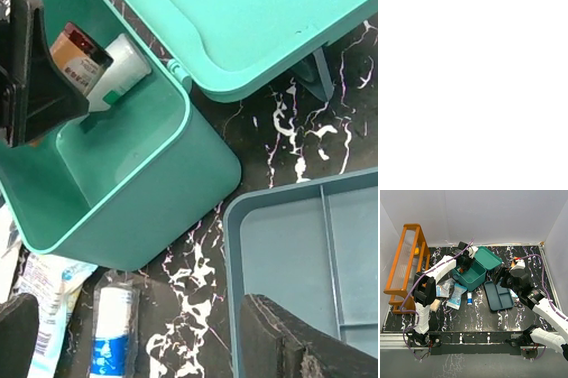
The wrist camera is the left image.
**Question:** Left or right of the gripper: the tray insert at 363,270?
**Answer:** right

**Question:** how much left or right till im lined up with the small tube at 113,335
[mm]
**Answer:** 31 millimetres left

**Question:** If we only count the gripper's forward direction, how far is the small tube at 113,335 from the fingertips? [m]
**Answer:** 0.108 metres

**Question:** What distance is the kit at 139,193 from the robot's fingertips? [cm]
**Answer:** 16.5 centimetres

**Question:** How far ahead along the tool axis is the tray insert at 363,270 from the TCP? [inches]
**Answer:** 4.3 inches

